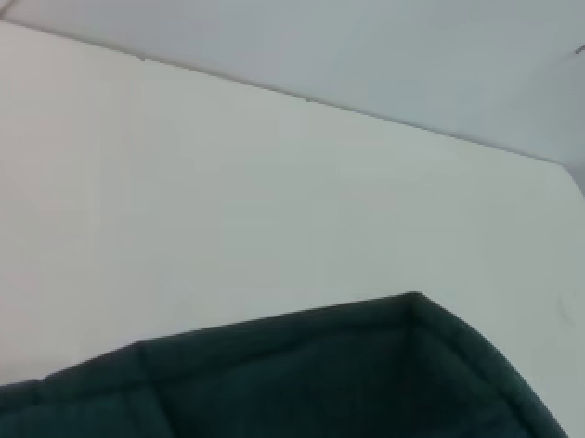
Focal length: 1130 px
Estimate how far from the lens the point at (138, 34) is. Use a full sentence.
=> Seen from the camera, the point at (138, 34) lies at a depth of 0.542 metres.
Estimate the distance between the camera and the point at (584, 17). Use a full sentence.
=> In this image, the depth of the point at (584, 17) is roughly 0.675 metres.
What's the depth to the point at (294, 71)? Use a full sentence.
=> The distance from the camera to the point at (294, 71) is 0.624 metres.
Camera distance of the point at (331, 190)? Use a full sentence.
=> The photo places the point at (331, 190) at a depth of 0.636 metres.
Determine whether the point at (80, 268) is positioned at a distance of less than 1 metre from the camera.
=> Yes.
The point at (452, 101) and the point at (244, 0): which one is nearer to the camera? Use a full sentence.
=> Comparing how far the point at (452, 101) and the point at (244, 0) are from the camera, the nearer is the point at (244, 0).
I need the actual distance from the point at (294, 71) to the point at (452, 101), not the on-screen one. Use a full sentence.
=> The actual distance between the point at (294, 71) and the point at (452, 101) is close to 0.145 metres.
